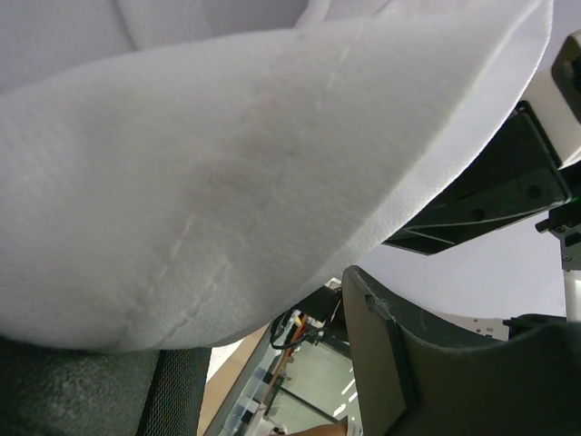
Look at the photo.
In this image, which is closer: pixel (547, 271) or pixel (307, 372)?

pixel (547, 271)

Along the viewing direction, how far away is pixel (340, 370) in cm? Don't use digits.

three hundred ninety-one centimetres

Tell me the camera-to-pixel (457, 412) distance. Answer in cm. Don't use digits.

six centimetres

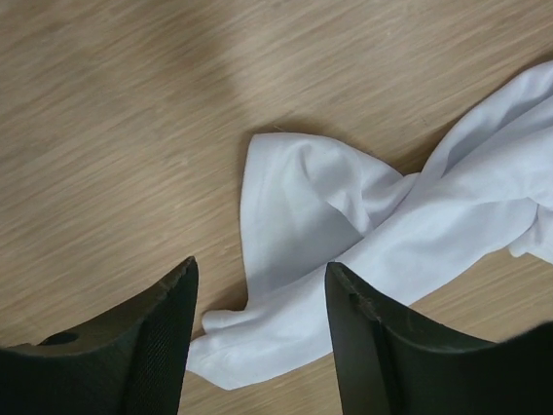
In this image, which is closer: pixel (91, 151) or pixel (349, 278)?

pixel (349, 278)

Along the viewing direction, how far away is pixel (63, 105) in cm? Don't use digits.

nineteen centimetres

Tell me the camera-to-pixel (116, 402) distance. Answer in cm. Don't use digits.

six centimetres

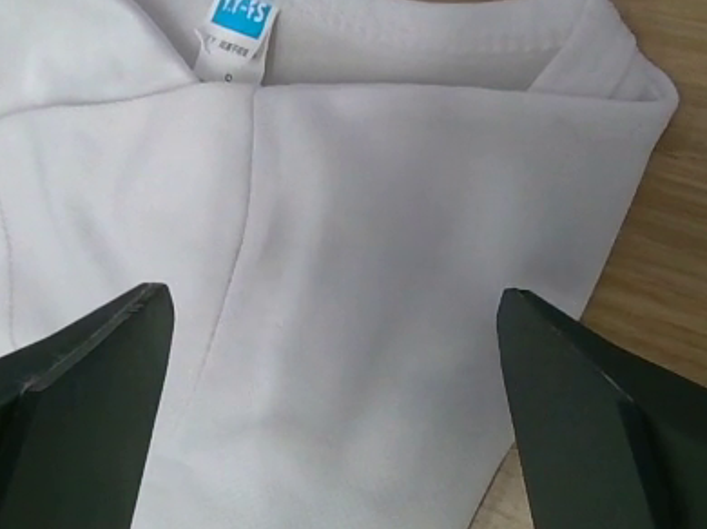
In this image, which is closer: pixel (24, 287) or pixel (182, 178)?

pixel (182, 178)

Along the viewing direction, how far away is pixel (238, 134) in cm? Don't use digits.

eighteen centimetres

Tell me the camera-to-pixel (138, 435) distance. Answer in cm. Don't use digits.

thirteen centimetres

